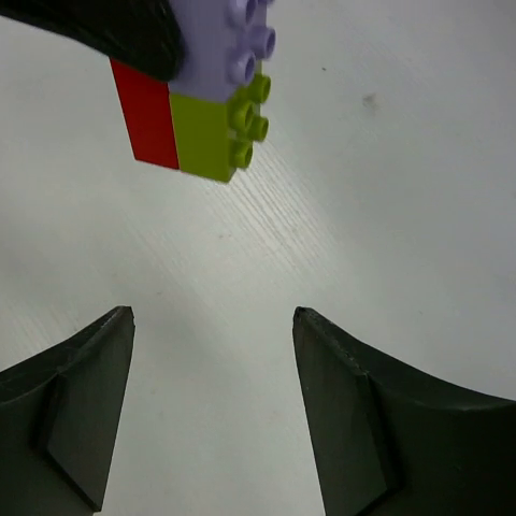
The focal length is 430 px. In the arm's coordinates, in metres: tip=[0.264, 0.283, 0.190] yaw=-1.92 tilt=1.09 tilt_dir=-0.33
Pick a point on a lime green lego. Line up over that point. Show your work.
Lime green lego: at (216, 133)
Going straight down, the gripper lands at: (224, 339)
Gap right in the image ≈ 0.004 m
Gap up in the image ≈ 0.051 m
Image right, in the arm's axes = (cos(yaw), sin(yaw)) = (cos(-1.92), sin(-1.92)) = (-0.342, -0.940)
Image up, in the arm's axes = (-sin(yaw), cos(yaw)) = (0.940, -0.342)
Move = gap right × image right + gap up × image up = 0.004 × (-0.342, -0.940) + 0.051 × (0.940, -0.342) = (0.047, -0.021) m
New position = tip + move = (0.264, 0.283) + (0.047, -0.021) = (0.311, 0.262) m
Distance to move = √(0.047² + (-0.021)²) = 0.051 m
Lined up before the move (within 0.02 m)? 0.051 ≥ 0.02, so no
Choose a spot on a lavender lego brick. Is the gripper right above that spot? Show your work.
Lavender lego brick: at (228, 34)
Going straight down, the gripper lands at: (224, 339)
Gap right in the image ≈ 0.007 m
Gap up in the image ≈ 0.064 m
Image right, in the arm's axes = (cos(yaw), sin(yaw)) = (cos(-1.92), sin(-1.92)) = (-0.342, -0.940)
Image up, in the arm's axes = (-sin(yaw), cos(yaw)) = (0.940, -0.342)
Move = gap right × image right + gap up × image up = 0.007 × (-0.342, -0.940) + 0.064 × (0.940, -0.342) = (0.058, -0.028) m
New position = tip + move = (0.264, 0.283) + (0.058, -0.028) = (0.322, 0.255) m
Distance to move = √(0.058² + (-0.028)²) = 0.064 m
Lined up (within 0.02 m)? 0.064 ≥ 0.02, so no
